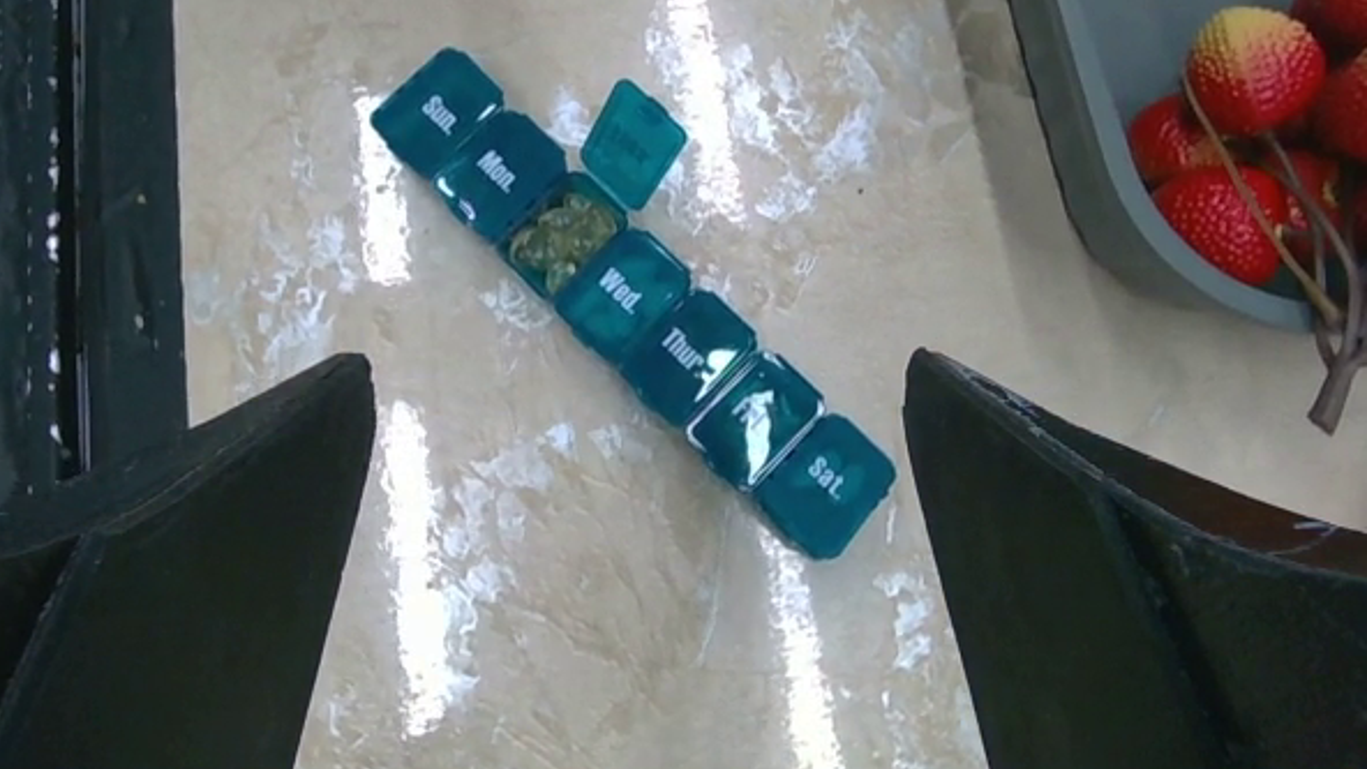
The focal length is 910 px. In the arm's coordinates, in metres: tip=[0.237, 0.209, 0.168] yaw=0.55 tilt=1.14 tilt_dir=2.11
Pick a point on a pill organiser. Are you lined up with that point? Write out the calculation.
Pill organiser: pixel (629, 301)
Where the gripper would land if lowered straight down: (632, 438)
Error right in the picture ≈ -0.002 m
Error up in the picture ≈ 0.041 m
Picture right, in the arm's axes = (cos(yaw), sin(yaw)) = (cos(0.55), sin(0.55)) = (0.853, 0.523)
Picture up, in the arm's axes = (-sin(yaw), cos(yaw)) = (-0.523, 0.853)
Move = error right × picture right + error up × picture up = -0.002 × (0.853, 0.523) + 0.041 × (-0.523, 0.853) = (-0.023, 0.034) m
Target = tip + move = (0.237, 0.209) + (-0.023, 0.034) = (0.214, 0.243) m
Length of the move = √((-0.023)² + 0.034²) = 0.041 m
Lined up (within 0.02 m)? 0.041 ≥ 0.02, so no
